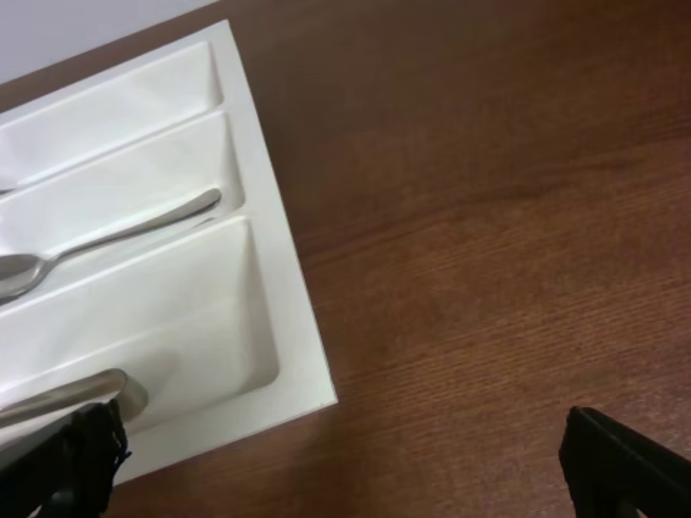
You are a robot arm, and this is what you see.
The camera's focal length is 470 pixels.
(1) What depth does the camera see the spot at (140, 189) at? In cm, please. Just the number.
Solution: 31.7
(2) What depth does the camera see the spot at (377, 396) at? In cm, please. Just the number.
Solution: 21.3
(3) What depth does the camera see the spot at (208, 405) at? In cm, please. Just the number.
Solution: 22.9
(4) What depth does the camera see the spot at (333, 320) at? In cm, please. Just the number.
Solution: 24.2
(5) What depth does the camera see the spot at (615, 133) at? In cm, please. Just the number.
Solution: 27.3
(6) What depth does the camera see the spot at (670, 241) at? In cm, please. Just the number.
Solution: 22.4
